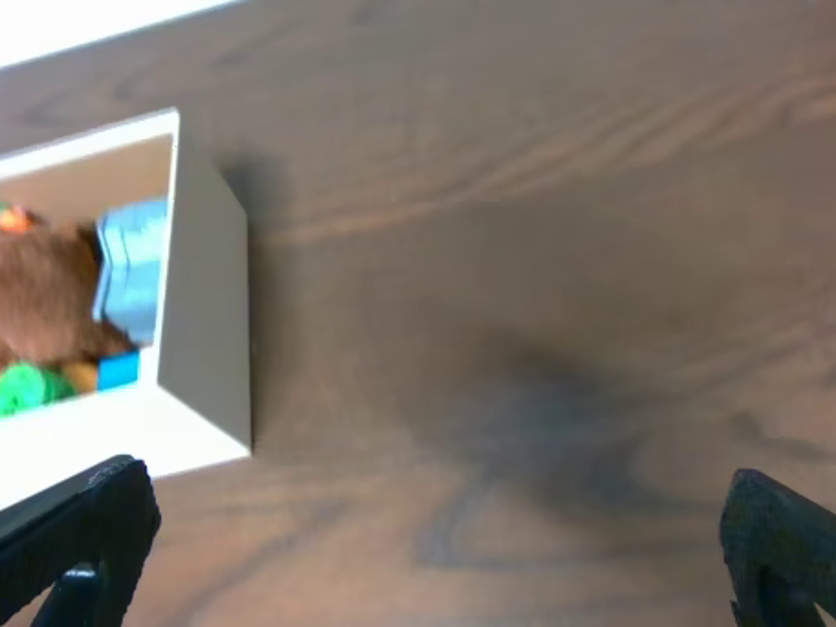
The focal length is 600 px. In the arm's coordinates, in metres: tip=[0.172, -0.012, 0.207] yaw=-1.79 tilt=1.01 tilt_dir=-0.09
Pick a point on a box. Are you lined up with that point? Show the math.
Box: at (171, 418)
Where the gripper would land, going straight down: (523, 619)
Gap right in the picture ≈ -0.154 m
Gap up in the picture ≈ 0.080 m
Picture right, in the arm's axes = (cos(yaw), sin(yaw)) = (cos(-1.79), sin(-1.79)) = (-0.217, -0.976)
Picture up, in the arm's axes = (-sin(yaw), cos(yaw)) = (0.976, -0.217)
Move = gap right * picture right + gap up * picture up = -0.154 * (-0.217, -0.976) + 0.080 * (0.976, -0.217) = (0.111, 0.133) m
New position = tip + move = (0.172, -0.012) + (0.111, 0.133) = (0.283, 0.121) m
Length of the move = sqrt(0.111^2 + 0.133^2) = 0.173 m
Lined up (within 0.02 m)? 0.173 >= 0.02, so no
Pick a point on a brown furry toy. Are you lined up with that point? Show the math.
Brown furry toy: at (21, 294)
Where the gripper would land, going straight down: (523, 619)
Gap right in the picture ≈ -0.260 m
Gap up in the picture ≈ 0.155 m
Picture right, in the arm's axes = (cos(yaw), sin(yaw)) = (cos(-1.79), sin(-1.79)) = (-0.217, -0.976)
Picture up, in the arm's axes = (-sin(yaw), cos(yaw)) = (0.976, -0.217)
Move = gap right * picture right + gap up * picture up = -0.260 * (-0.217, -0.976) + 0.155 * (0.976, -0.217) = (0.208, 0.220) m
New position = tip + move = (0.172, -0.012) + (0.208, 0.220) = (0.380, 0.208) m
Length of the move = sqrt(0.208^2 + 0.220^2) = 0.303 m
Lined up (within 0.02 m)? 0.303 >= 0.02, so no
